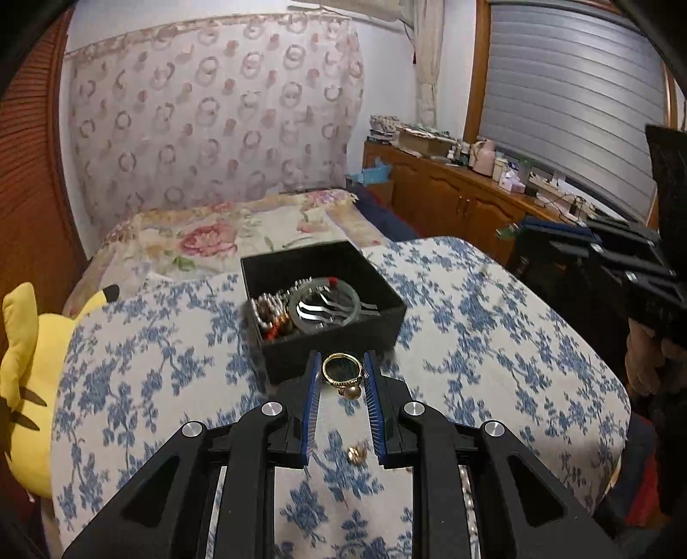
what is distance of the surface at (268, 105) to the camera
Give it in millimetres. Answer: 1521 millimeters
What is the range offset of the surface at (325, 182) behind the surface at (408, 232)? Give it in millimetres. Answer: 987 millimeters
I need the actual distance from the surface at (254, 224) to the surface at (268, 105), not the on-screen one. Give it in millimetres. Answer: 1161 millimeters
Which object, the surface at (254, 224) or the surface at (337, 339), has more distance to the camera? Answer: the surface at (254, 224)
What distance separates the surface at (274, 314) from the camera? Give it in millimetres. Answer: 248 millimeters
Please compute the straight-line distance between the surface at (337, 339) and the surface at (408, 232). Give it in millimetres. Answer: 1001 millimeters
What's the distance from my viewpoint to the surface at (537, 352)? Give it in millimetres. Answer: 263 millimeters
